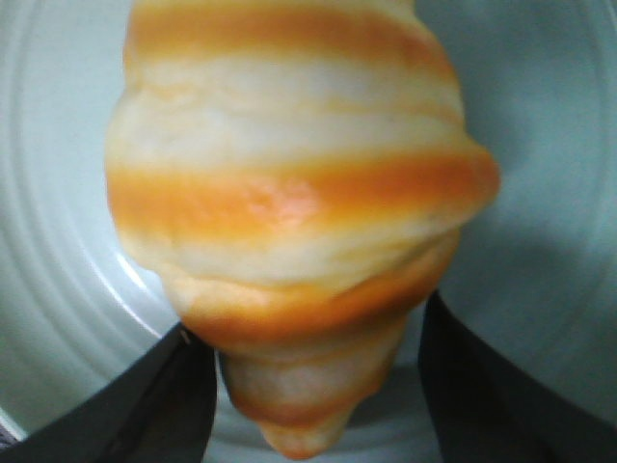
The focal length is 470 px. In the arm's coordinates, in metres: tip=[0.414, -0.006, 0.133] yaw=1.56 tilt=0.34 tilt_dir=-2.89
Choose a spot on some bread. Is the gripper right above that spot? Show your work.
Bread: at (299, 174)
Spot straight below the gripper: (317, 350)
Gap right in the picture ≈ 0.003 m
Gap up in the picture ≈ 0.040 m
Picture right, in the arm's axes = (cos(yaw), sin(yaw)) = (cos(1.56), sin(1.56)) = (0.011, 1.000)
Picture up, in the arm's axes = (-sin(yaw), cos(yaw)) = (-1.000, 0.011)
Move = gap right * picture right + gap up * picture up = 0.003 * (0.011, 1.000) + 0.040 * (-1.000, 0.011) = (-0.040, 0.003) m
New position = tip + move = (0.414, -0.006) + (-0.040, 0.003) = (0.374, -0.003) m
Length of the move = sqrt((-0.040)^2 + 0.003^2) = 0.040 m
Lined up (within 0.02 m)? 0.040 >= 0.02, so no
